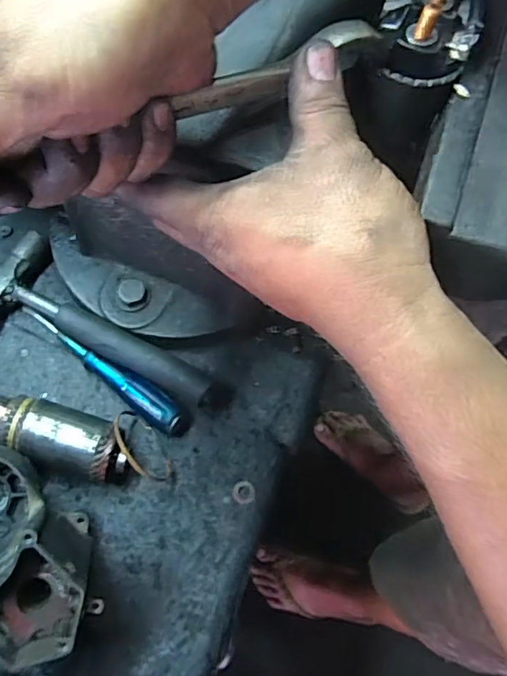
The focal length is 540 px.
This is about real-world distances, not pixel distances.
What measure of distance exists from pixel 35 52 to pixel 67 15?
17 mm

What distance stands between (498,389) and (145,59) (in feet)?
0.598

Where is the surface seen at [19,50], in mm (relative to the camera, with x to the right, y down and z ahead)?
(-80, -97, 164)

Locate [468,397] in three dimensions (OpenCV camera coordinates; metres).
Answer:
(0.078, 0.021, 0.224)

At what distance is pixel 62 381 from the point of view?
0.480 meters

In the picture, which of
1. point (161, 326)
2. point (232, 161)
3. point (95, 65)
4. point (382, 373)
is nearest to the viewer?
point (95, 65)

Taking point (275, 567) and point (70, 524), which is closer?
point (70, 524)

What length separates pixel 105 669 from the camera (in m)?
0.418

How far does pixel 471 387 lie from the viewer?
0.224 metres

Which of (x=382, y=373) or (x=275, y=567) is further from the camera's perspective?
(x=275, y=567)

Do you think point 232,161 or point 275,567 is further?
point 275,567

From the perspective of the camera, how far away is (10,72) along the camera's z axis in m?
0.166

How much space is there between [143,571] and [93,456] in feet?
0.338

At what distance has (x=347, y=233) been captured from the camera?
219 mm

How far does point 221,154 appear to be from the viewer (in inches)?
10.34

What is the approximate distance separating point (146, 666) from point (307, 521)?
820 millimetres

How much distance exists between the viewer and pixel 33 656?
32.8 cm

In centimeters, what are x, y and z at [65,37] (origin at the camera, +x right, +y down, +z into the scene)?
(-6.4, -10.1, 16.5)

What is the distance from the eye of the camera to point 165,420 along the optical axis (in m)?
0.449

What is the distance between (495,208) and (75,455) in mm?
334

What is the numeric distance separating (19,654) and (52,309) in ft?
0.863

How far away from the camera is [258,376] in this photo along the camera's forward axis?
1.650 feet

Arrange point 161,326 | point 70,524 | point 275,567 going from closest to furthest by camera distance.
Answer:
point 70,524, point 161,326, point 275,567
